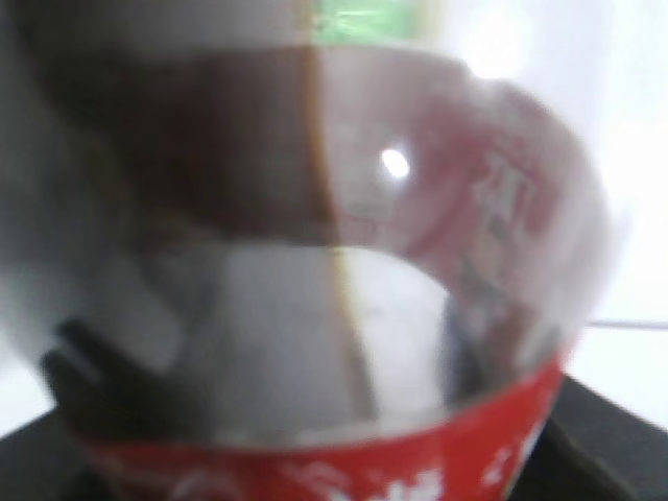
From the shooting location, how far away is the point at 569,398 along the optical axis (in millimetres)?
79

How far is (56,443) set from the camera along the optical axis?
0.220 feet

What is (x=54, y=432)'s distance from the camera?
0.070 m

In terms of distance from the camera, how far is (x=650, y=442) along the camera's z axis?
6.7cm

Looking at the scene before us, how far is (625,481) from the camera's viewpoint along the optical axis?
5.6 cm

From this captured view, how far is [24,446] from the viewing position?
65 mm

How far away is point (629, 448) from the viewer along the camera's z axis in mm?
64

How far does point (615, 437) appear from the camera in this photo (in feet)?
0.221
